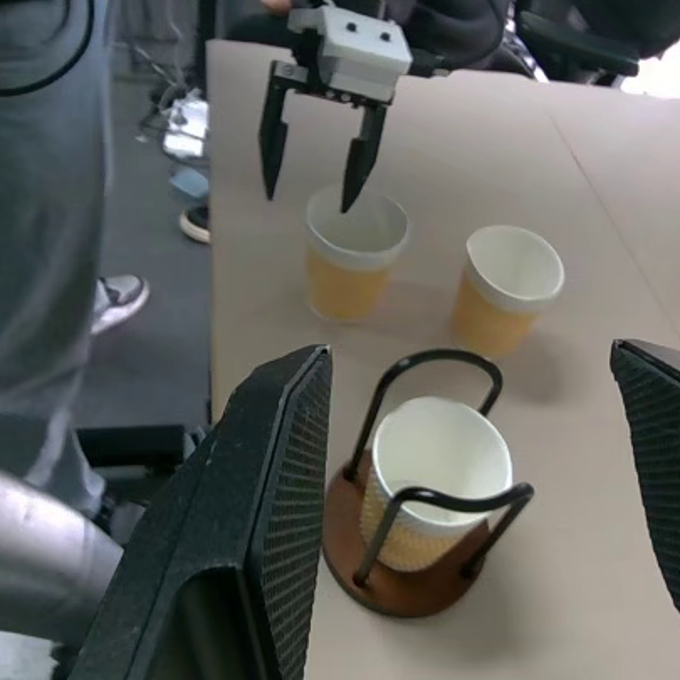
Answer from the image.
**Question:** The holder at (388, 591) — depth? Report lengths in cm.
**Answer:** It's 36.8 centimetres away.

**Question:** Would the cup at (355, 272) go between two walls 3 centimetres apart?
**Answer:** nope

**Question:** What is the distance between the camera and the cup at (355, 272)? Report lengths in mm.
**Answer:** Approximately 463 millimetres.

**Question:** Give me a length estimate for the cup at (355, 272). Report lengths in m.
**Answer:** That's around 0.088 metres.

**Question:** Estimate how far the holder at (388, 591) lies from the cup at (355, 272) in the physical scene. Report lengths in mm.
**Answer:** I get 204 millimetres.

